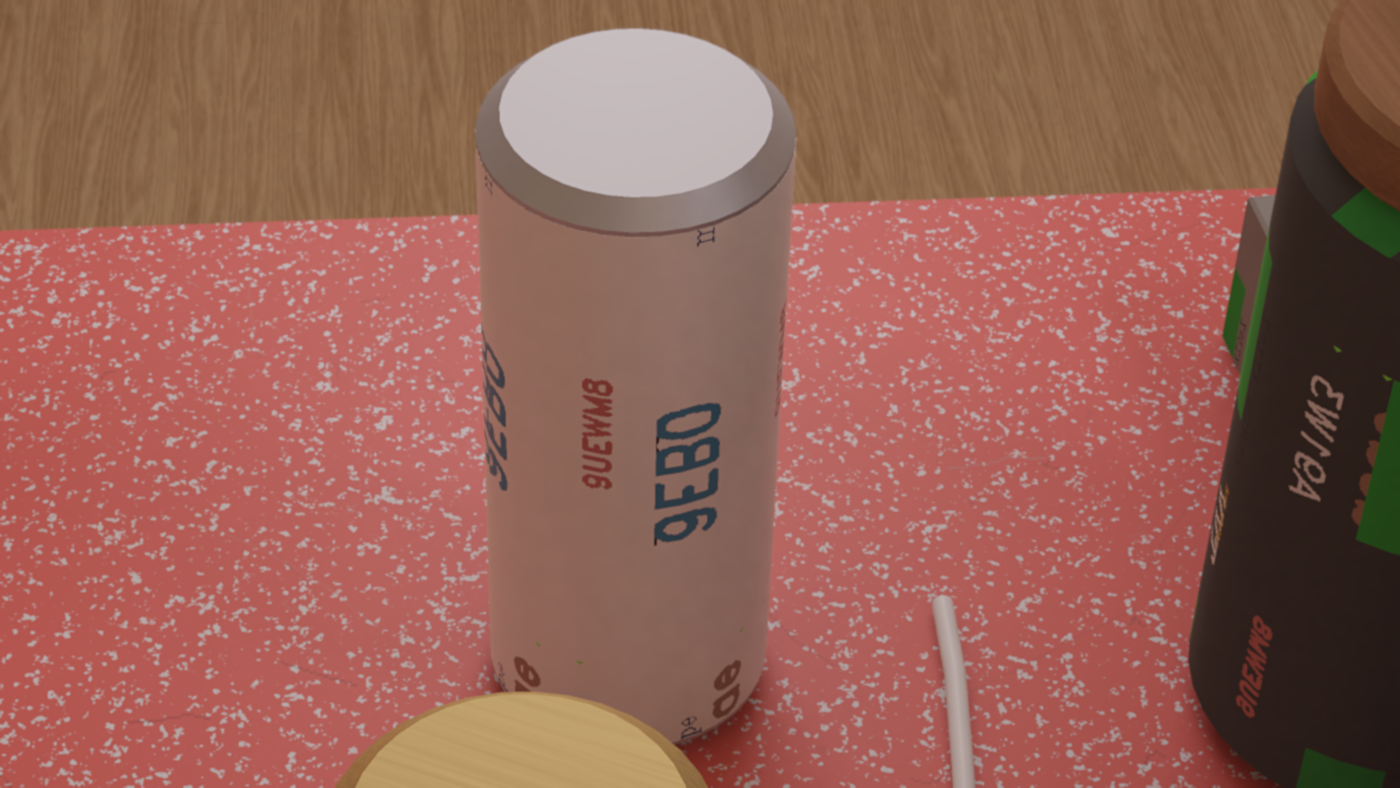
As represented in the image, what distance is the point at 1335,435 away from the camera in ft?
1.71

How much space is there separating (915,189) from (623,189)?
1.72m

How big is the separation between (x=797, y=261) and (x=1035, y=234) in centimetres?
5.5

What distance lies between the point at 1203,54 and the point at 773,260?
1.86 metres

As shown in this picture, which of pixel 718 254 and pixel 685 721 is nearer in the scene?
pixel 718 254

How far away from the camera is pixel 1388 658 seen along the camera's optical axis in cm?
54.5

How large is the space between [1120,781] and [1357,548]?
0.08 metres

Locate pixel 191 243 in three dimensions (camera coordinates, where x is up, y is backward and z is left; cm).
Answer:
(3.3, -69.3, 11.3)

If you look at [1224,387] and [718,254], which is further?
[1224,387]

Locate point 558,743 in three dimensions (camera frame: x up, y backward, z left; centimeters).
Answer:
(-4.6, -41.4, 1.9)

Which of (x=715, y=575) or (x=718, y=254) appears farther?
(x=715, y=575)

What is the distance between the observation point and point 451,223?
70.0 centimetres

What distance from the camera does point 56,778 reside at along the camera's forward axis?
580mm

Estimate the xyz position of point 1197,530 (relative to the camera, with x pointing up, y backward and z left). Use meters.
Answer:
(-0.028, -0.635, -0.101)

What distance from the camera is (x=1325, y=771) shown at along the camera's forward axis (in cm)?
56.9

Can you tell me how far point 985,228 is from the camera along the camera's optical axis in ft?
2.31

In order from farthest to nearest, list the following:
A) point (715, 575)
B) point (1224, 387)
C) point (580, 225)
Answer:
point (1224, 387) → point (715, 575) → point (580, 225)

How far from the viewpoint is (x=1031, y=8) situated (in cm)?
236.8

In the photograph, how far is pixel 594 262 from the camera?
0.50 metres

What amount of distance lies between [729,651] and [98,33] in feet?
5.99

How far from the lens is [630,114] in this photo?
1.683 ft

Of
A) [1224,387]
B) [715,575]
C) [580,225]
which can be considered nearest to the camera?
[580,225]

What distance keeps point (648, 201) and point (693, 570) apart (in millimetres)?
84
